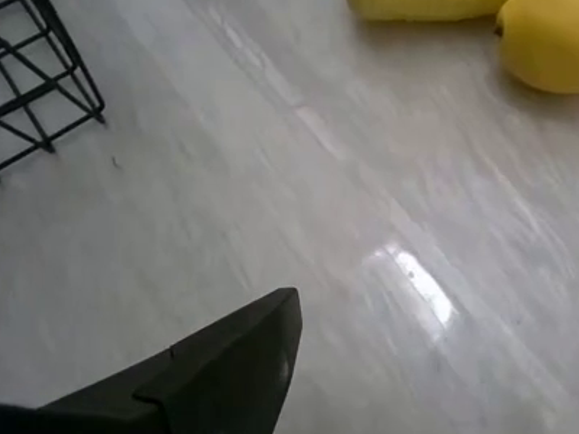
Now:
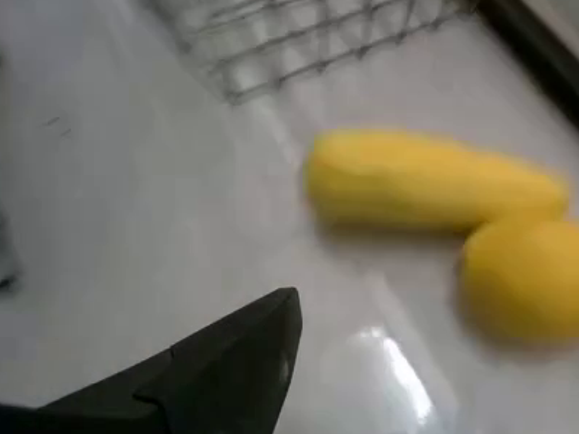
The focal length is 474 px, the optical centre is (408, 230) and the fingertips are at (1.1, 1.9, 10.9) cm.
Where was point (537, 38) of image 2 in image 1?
out of view
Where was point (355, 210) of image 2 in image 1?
[390, 9]
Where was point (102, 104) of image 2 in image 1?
out of view
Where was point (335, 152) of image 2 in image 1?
out of view
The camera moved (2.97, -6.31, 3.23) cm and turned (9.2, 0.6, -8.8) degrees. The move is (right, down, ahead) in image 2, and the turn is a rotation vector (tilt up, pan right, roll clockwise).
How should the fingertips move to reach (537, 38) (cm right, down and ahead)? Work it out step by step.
In image 1: out of view, so can't triangulate
Depth ~ 28.3 cm
Right of the camera = (x - centre x) * depth / focal length = (537 - 408) * 28.3 / 474 = 7.7 cm
Down from the camera = (y - centre y) * depth / focal length = (38 - 230) * 28.3 / 474 = -11.5 cm
Offset = (right, down, depth) - fingertips = (7.7, -11.5, 28.3) - (1.1, 1.9, 10.9) = (6.6, -13.4, 17.4) cm
Between the fingers? no
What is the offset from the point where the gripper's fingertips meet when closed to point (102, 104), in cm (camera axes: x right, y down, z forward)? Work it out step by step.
In image 1: out of view, so can't triangulate
Depth ~ 25.4 cm
Right of the camera ~ -16.7 cm
Down from the camera ~ -6.8 cm
Offset = (right, down, depth) - fingertips = (-16.7, -6.8, 25.4) - (1.1, 1.9, 10.9) = (-17.8, -8.7, 14.5) cm
Between the fingers? no
